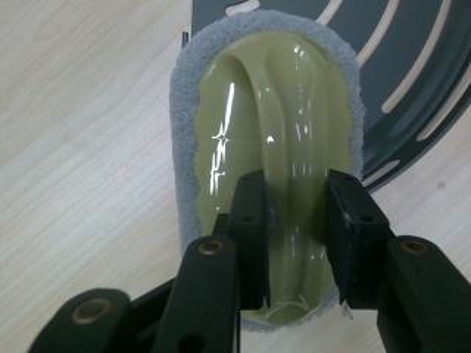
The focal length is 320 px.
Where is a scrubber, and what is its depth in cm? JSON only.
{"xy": [268, 111], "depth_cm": 9.1}
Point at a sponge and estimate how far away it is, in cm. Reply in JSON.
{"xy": [242, 25], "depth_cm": 10.9}
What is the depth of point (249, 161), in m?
0.104
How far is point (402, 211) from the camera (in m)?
0.257
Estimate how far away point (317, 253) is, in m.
0.103
